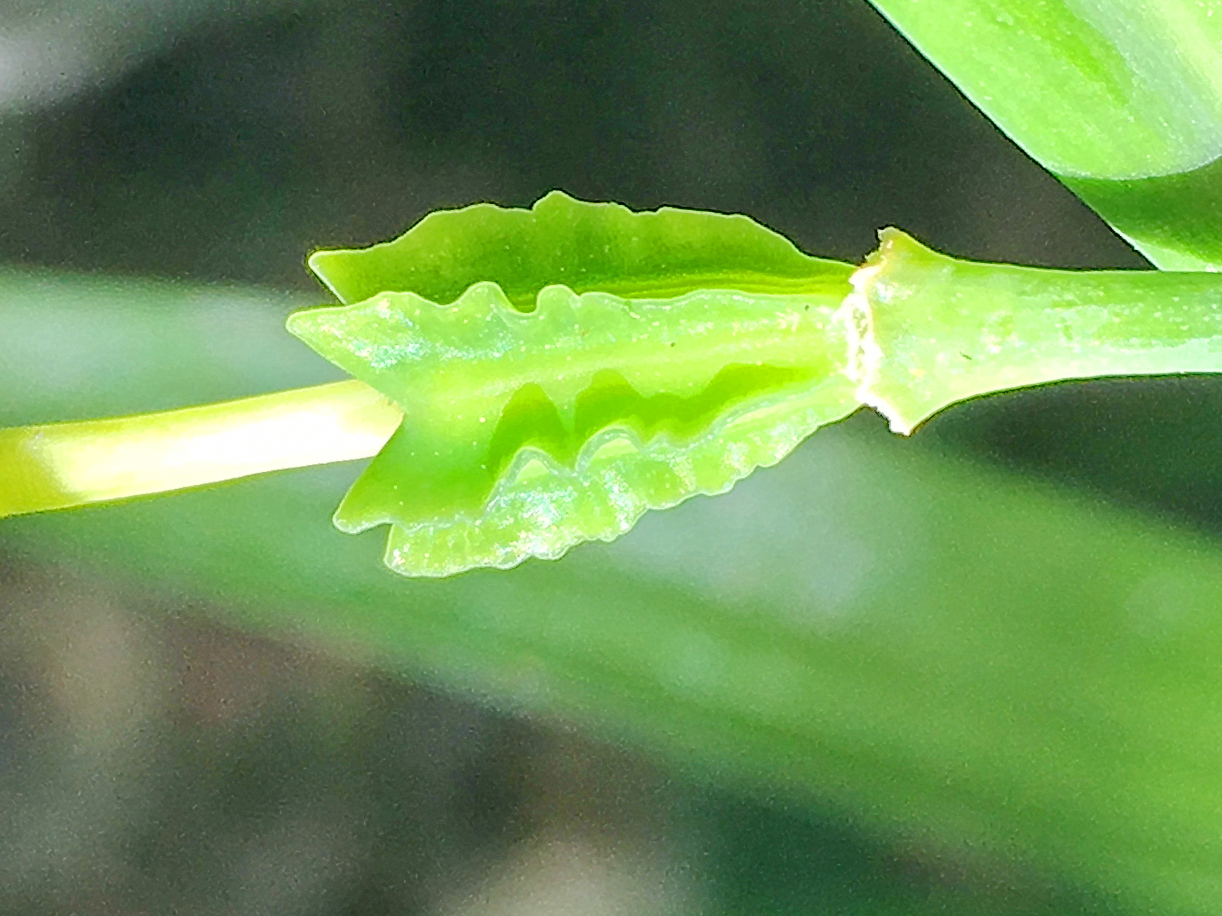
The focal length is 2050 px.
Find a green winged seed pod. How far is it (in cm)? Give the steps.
Location: (573, 372)
Endpoints: (348, 372), (838, 322)
Span in the image = sqrt((838 - 348)^2 + (372 - 322)^2) = 493 px
Physical span: about 1.1 cm
Distance from the camera = focal length * physical span / span in the image = 2050 * 1.1 / 493 = 4.6 cm
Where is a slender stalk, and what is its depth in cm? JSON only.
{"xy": [32, 464], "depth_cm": 4.7}
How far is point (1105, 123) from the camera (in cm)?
5.1
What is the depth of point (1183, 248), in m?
0.052
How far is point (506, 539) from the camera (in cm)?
4.5
